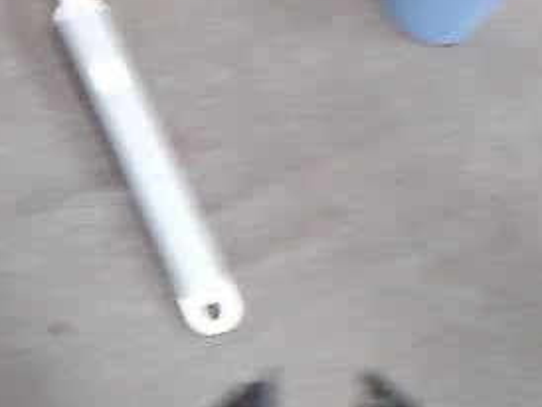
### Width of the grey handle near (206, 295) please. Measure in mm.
22 millimeters.

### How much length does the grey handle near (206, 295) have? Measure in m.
0.162 meters.

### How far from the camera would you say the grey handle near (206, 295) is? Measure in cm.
36.2 centimeters.

